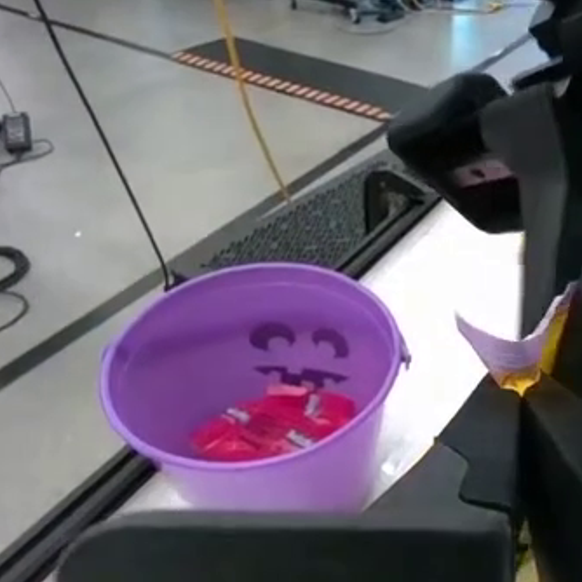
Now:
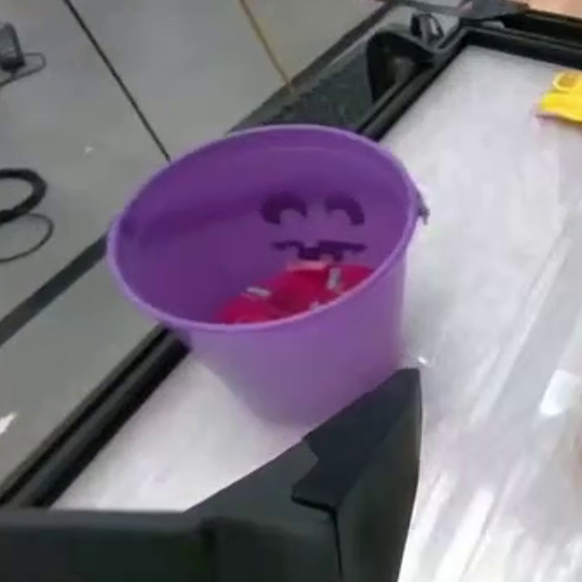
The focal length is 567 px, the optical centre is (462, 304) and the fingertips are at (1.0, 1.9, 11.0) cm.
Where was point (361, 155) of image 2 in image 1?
[351, 298]
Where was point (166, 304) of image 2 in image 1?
[146, 430]
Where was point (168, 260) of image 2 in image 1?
[154, 384]
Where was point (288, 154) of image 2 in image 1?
[282, 288]
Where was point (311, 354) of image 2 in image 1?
[284, 492]
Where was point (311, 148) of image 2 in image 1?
[304, 285]
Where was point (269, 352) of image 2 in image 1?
[243, 489]
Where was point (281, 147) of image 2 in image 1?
[276, 282]
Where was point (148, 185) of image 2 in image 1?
[147, 314]
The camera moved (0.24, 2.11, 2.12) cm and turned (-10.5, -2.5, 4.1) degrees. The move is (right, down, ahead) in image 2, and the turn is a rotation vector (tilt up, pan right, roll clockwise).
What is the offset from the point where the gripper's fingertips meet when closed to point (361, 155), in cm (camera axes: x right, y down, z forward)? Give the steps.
Same point in image 1: (351, 298)
Lens distortion: small
Without the rotation = (351, 298) rotated by (10.5, 2.5, -4.1) degrees = (371, 200)
Parallax in y = 200 - 155 = 45 px
Pixels from centre = 200 - 304 = -104 px
Depth = (focal length * move down - pixels from centre * move ahead) / parallax = (567 * 2.11 - (-104) * 2.12) / 45 = (1196.37 - (-220.48)) / 45 = 1416.85 / 45 = 31.5 cm
Right of the camera = (x - centre x) * depth / focal length = (361 - 462) * 31.5 / 567 = -5.6 cm
Down from the camera = (y - centre y) * depth / focal length = (155 - 304) * 31.5 / 567 = -8.3 cm
From the fingertips = (right, down, depth) - fingertips = (-5.6, -8.3, 31.5) - (1.0, 1.9, 11.0) = (-6.6, -10.2, 20.5) cm
Would the fingertips close on that exact spot? no
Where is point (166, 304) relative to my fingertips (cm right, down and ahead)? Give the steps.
Same point in image 1: (146, 430)
Lens distortion: small
Without the rotation = (146, 430) rotated by (10.5, 2.5, -4.1) degrees = (191, 343)
Parallax in y = 343 - 304 = 39 px
Pixels from centre = 343 - 304 = 39 px
Depth = (focal length * move down - pixels from centre * move ahead) / parallax = (567 * 2.11 - 39 * 2.12) / 39 = (1196.37 - 82.68) / 39 = 1113.69 / 39 = 28.6 cm
Right of the camera = (x - centre x) * depth / focal length = (166 - 462) * 28.6 / 567 = -14.9 cm
Down from the camera = (y - centre y) * depth / focal length = (304 - 304) * 28.6 / 567 = 0.0 cm
From the fingertips = (right, down, depth) - fingertips = (-14.9, 0.0, 28.6) - (1.0, 1.9, 11.0) = (-15.9, -1.9, 17.6) cm
Would the fingertips close on that exact spot? no
